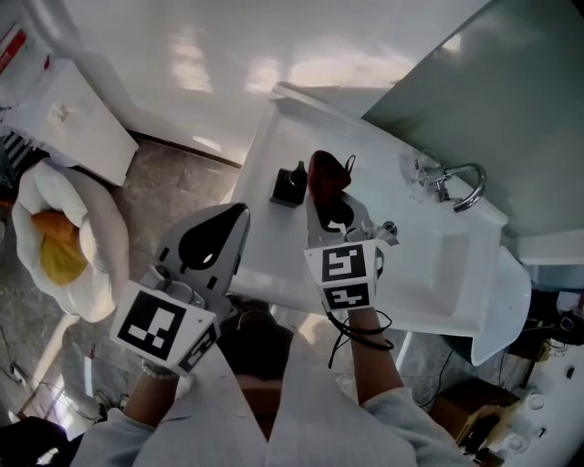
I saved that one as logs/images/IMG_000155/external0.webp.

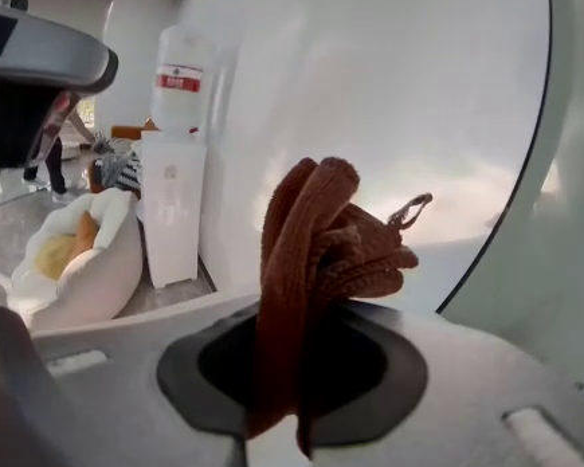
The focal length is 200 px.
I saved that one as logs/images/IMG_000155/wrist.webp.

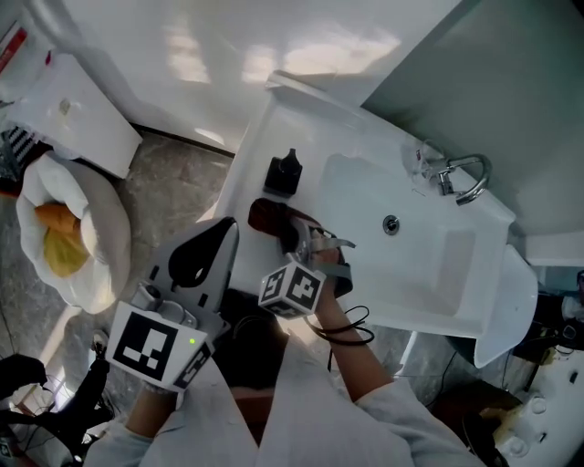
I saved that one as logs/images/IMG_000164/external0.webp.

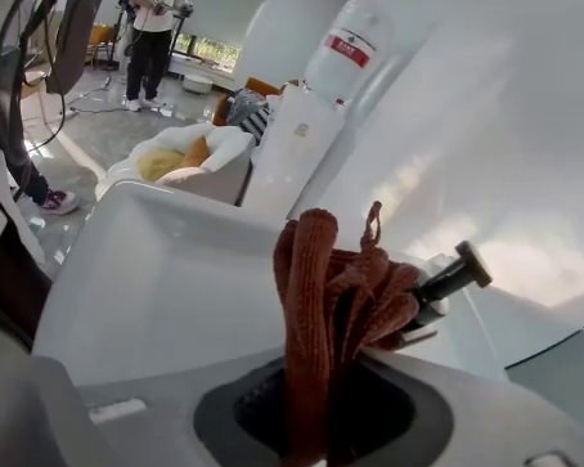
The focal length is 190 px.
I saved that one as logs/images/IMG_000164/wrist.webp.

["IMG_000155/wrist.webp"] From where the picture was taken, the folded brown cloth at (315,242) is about 0.088 m away.
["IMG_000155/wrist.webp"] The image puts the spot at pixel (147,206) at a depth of 0.809 m.
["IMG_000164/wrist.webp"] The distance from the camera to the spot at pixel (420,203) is 0.420 m.
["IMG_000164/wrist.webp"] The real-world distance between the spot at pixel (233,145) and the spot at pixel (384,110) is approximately 0.714 m.
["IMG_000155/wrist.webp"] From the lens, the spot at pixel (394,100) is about 0.283 m away.
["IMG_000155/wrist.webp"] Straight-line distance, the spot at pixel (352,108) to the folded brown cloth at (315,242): 0.377 m.
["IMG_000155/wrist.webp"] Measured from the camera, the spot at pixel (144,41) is 1.813 m away.
